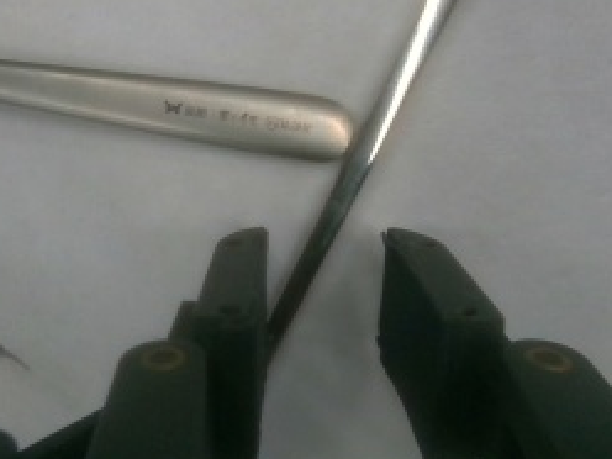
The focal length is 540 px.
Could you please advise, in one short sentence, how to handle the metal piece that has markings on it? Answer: Grip it gently but firmly across its narrow width, as its smooth metal surface could slip.
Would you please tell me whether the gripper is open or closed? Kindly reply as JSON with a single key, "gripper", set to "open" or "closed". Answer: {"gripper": "open"}
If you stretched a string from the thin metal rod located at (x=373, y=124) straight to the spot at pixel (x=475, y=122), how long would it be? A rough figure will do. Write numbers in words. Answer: two centimetres
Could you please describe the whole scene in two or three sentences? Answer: Two slender silver metal tools or handles lie on a plain pale surface, and one of them has small dark markings near its rounded end. The dark jaws of a gripper reach in from the bottom of the view. A small dark pointed thing is also partly visible at the left edge.
